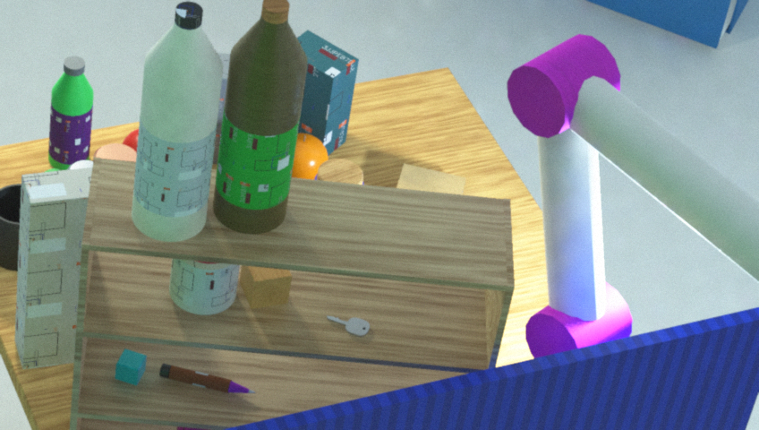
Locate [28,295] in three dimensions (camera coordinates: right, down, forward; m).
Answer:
(-0.458, 0.104, 3.162)

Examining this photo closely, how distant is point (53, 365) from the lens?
3.269m

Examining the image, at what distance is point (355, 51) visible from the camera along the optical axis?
498.5 centimetres

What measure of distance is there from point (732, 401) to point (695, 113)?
190.1 cm

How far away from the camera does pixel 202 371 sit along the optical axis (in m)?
3.089

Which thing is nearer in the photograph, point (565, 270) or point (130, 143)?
point (565, 270)

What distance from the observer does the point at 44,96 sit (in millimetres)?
4757

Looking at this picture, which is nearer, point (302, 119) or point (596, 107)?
point (596, 107)

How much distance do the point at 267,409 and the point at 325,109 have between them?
0.659 metres

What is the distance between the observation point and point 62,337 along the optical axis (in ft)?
10.619

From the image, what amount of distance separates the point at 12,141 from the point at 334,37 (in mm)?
743

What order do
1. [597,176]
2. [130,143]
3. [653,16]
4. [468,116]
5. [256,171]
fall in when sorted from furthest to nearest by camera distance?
[653,16] → [468,116] → [130,143] → [597,176] → [256,171]

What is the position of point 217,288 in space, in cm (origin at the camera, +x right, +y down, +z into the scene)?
(-19.6, 8.8, 292.4)

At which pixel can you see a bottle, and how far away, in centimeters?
(71, 116), 347.8 centimeters

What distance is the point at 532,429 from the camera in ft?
9.865

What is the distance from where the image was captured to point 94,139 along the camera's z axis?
3612 mm

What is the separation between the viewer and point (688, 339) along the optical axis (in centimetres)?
300.9

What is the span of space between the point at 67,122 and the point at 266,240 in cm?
72.1
